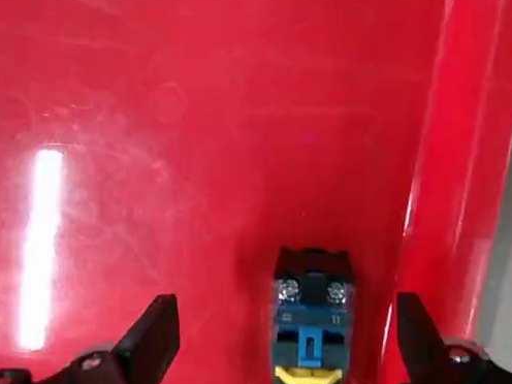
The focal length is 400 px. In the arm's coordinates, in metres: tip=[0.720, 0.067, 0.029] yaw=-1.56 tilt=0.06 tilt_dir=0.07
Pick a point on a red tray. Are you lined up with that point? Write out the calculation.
Red tray: pixel (221, 88)
Spot straight below the gripper: (291, 299)
Offset right in the image: about -0.029 m
Offset up in the image: about 0.084 m
Image right, in the arm's axes = (cos(yaw), sin(yaw)) = (cos(-1.56), sin(-1.56)) = (0.011, -1.000)
Image up, in the arm's axes = (-sin(yaw), cos(yaw)) = (1.000, 0.011)
Move = offset right * image right + offset up * image up = -0.029 * (0.011, -1.000) + 0.084 * (1.000, 0.011) = (0.084, 0.030) m
Goal = tip + move = (0.720, 0.067) + (0.084, 0.030) = (0.804, 0.097) m
Distance to move = sqrt(0.084^2 + 0.030^2) = 0.089 m
Lined up (within 0.02 m)? 0.089 >= 0.02, so no
